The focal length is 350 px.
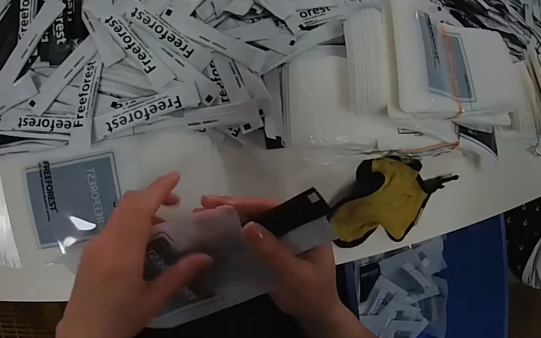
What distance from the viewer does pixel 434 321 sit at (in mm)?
853

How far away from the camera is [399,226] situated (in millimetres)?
423

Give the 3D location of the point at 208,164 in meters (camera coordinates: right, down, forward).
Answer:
(-0.060, -0.004, 0.340)

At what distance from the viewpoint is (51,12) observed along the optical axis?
29.3 centimetres

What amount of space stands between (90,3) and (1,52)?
11.7 centimetres

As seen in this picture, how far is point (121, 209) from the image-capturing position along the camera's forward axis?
0.735 ft

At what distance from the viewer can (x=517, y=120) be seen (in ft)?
1.31

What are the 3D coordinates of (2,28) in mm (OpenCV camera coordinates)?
(-298, -155, 287)

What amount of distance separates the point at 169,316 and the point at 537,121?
505 millimetres

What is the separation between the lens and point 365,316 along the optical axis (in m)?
0.80

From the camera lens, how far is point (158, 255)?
274 millimetres

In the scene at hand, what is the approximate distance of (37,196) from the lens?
1.007 feet

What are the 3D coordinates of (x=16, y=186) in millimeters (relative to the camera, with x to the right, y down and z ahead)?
(-264, 23, 300)

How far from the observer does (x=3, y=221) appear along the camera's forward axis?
0.971ft

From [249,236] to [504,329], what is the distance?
750 mm

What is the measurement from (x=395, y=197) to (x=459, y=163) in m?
0.16

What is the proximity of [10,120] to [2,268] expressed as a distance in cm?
16.6
